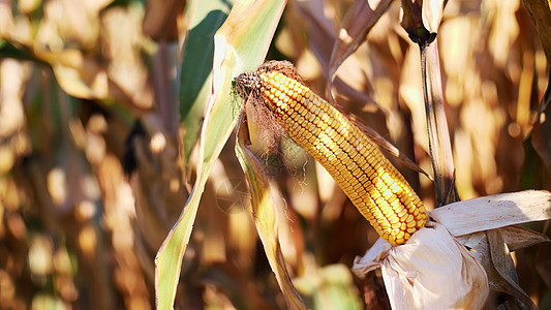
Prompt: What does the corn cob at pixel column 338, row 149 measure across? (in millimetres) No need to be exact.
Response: That'd be about 39 millimeters.

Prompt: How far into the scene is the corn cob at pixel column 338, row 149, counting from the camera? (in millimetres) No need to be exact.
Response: Around 548 millimeters.

